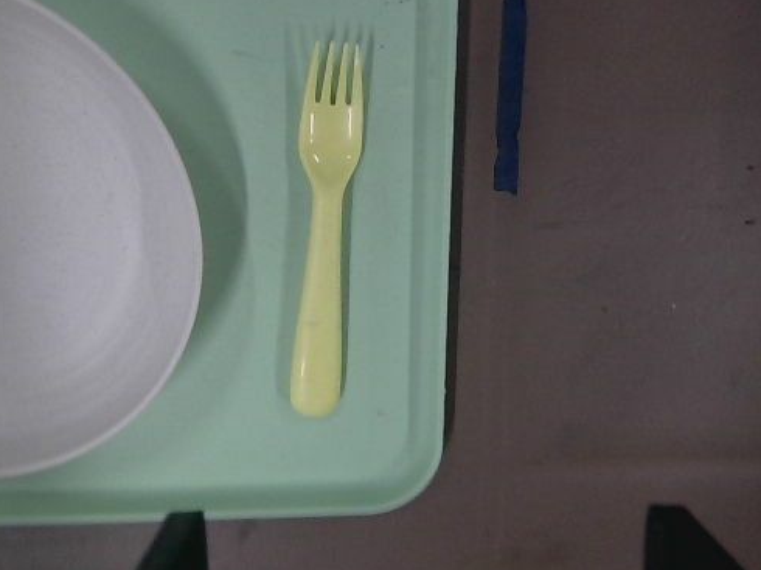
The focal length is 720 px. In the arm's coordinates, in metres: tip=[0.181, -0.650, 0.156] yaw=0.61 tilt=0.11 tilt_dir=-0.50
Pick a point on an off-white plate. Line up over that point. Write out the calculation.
Off-white plate: pixel (76, 202)
Going straight down, the gripper lands at: (378, 321)
Error right in the picture ≈ -0.121 m
Error up in the picture ≈ 0.058 m
Picture right, in the arm's axes = (cos(yaw), sin(yaw)) = (cos(0.61), sin(0.61)) = (0.820, 0.573)
Picture up, in the arm's axes = (-sin(yaw), cos(yaw)) = (-0.573, 0.820)
Move = error right · picture right + error up · picture up = -0.121 · (0.820, 0.573) + 0.058 · (-0.573, 0.820) = (-0.132, -0.022) m
Goal = tip + move = (0.181, -0.650) + (-0.132, -0.022) = (0.049, -0.672) m
Distance to move = √((-0.132)² + (-0.022)²) = 0.134 m
Lined up before moving (within 0.02 m)? 0.134 ≥ 0.02, so no
